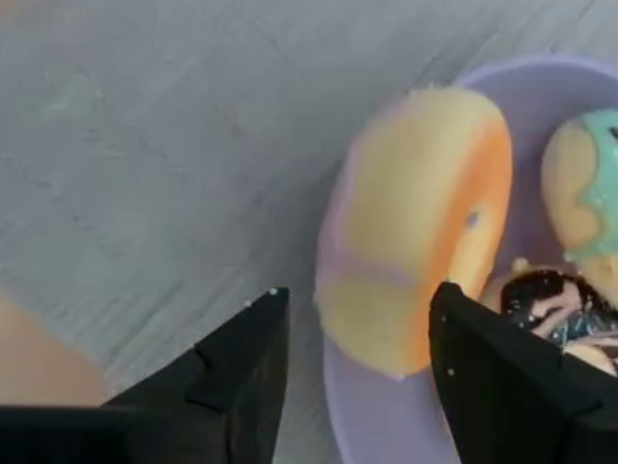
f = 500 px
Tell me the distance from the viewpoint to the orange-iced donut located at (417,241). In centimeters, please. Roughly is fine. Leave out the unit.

12

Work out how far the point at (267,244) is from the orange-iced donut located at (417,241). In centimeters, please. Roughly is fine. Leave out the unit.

6

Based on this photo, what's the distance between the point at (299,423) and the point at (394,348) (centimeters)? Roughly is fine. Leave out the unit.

7

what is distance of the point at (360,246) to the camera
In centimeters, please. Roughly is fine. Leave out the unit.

12

